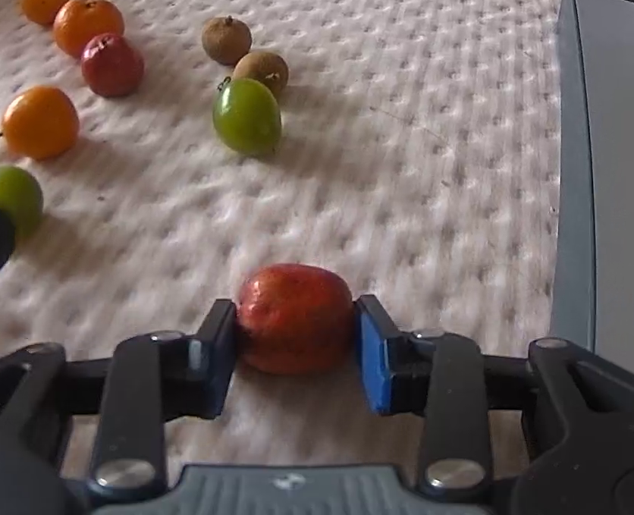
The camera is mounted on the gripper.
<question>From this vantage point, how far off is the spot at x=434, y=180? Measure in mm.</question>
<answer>218mm.</answer>
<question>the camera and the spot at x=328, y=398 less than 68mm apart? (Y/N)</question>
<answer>N.</answer>
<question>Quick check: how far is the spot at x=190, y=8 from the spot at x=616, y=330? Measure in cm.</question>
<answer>28.5cm.</answer>
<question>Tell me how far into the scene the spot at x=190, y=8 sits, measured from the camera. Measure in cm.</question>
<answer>30.8cm.</answer>
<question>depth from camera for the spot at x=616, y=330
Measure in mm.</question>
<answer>170mm.</answer>
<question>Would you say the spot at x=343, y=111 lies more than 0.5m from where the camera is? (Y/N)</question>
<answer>N.</answer>
